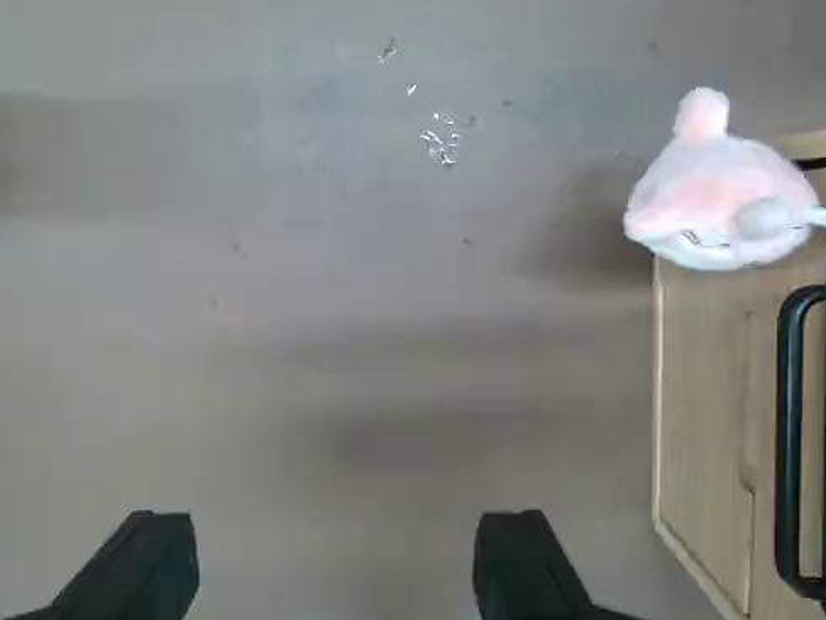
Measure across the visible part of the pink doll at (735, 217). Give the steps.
Real size ≈ 6.8 cm
Endpoints: (697, 268), (782, 156)
Size in pixels = √((782 - 697)² + (268 - 156)²) = 141 px
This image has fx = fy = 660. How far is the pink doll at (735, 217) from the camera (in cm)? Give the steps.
Distance = focal length · real size / size in pixels = 660 · 6.8 / 141 = 31.8 cm
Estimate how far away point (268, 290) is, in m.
0.576
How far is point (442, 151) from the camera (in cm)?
55.5
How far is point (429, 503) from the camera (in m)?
0.610
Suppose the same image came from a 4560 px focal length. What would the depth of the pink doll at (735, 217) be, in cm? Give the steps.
Distance = focal length · real size / size in pixels = 4560 · 6.8 / 141 = 219.9 cm
